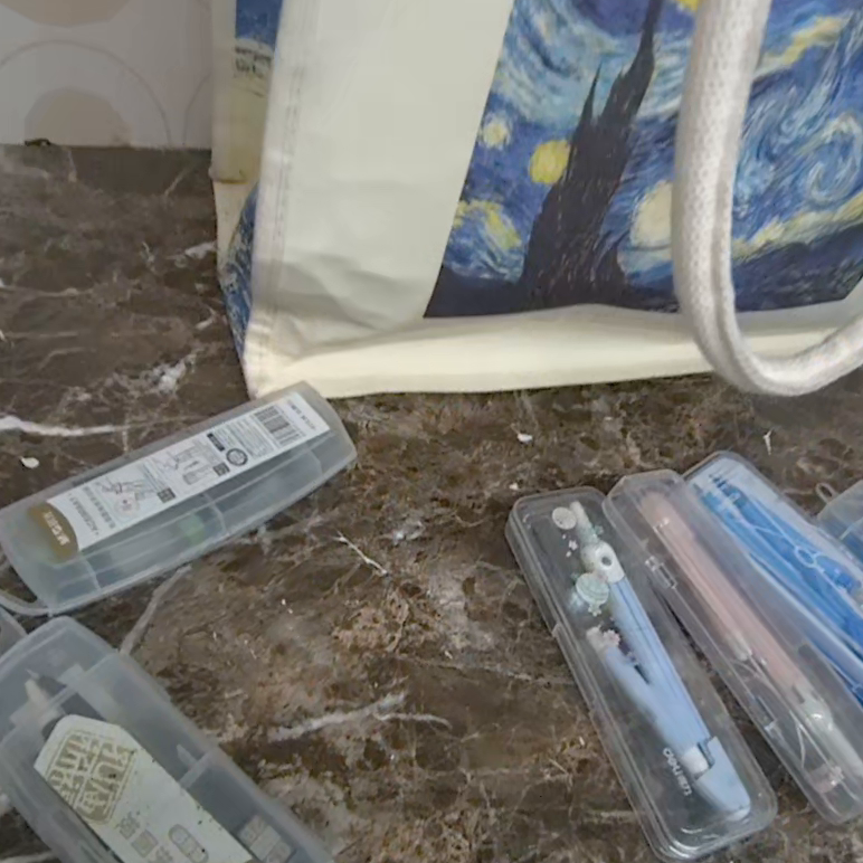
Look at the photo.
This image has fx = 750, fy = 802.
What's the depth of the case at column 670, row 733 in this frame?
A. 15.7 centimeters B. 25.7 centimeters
B.
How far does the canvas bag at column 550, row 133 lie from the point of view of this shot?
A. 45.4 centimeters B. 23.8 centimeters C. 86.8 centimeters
B.
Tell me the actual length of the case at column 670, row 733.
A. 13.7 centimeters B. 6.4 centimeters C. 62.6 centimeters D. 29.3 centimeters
A.
